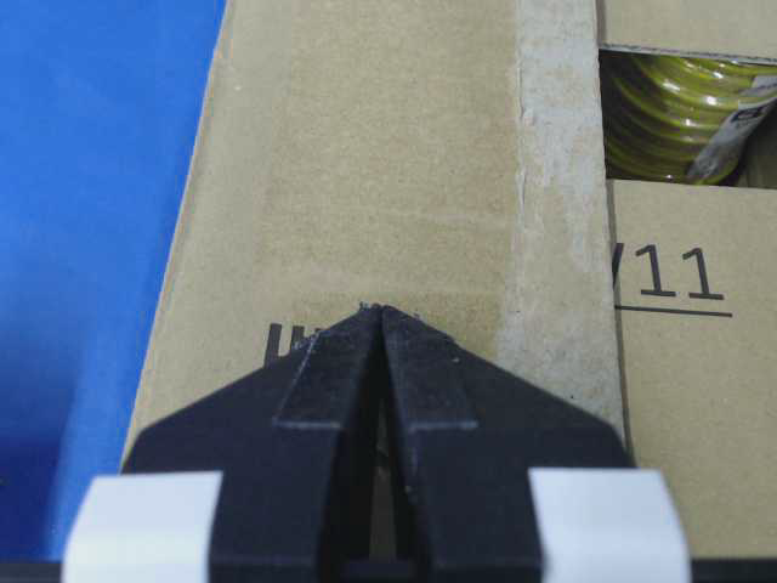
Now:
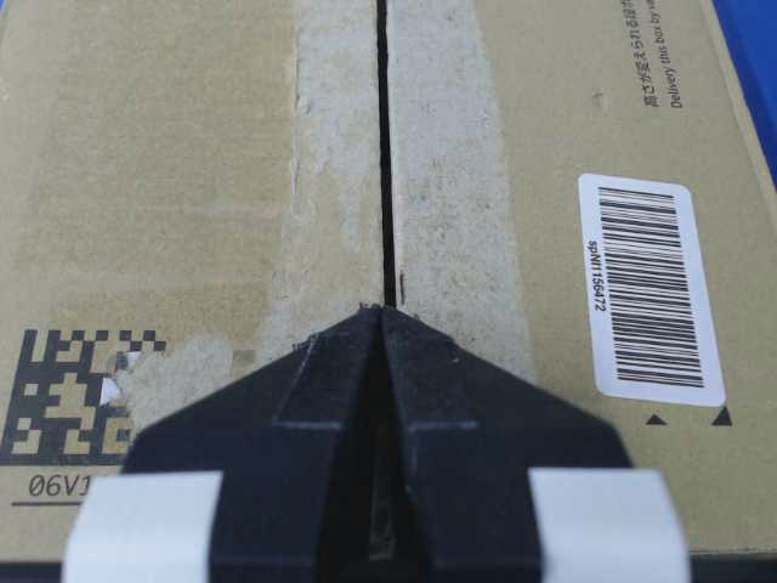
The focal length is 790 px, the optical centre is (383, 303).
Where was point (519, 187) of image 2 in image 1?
[752, 220]
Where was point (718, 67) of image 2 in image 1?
out of view
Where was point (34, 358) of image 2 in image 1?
[279, 353]
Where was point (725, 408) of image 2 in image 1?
out of view
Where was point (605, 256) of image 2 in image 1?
out of view
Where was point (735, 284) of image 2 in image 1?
out of view
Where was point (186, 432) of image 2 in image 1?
on the gripper
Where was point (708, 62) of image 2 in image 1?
out of view
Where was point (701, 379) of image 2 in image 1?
out of view
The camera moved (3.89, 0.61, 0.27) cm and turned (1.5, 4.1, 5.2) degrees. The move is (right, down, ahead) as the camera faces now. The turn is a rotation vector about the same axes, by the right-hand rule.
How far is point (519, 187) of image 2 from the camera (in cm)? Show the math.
Same point in image 1: (752, 220)
Lens distortion: small
With the camera's turn undone = (752, 220) rotated by (-1.5, -4.1, -5.2) degrees = (677, 213)
Disparity in x = 677 − 519 = 158 px
Pixels from centre = 677 − 383 = 294 px
Depth = (focal length × move right − pixels from centre × move ahead) ÷ disparity = (790 × 3.89 − 294 × 0.27) ÷ 158 = (3073.1 − 79.38) ÷ 158 = 2993.72 ÷ 158 = 18.9 cm
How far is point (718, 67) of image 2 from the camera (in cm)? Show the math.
Same point in image 1: out of view, so can't triangulate
Depth ≈ 21.5 cm
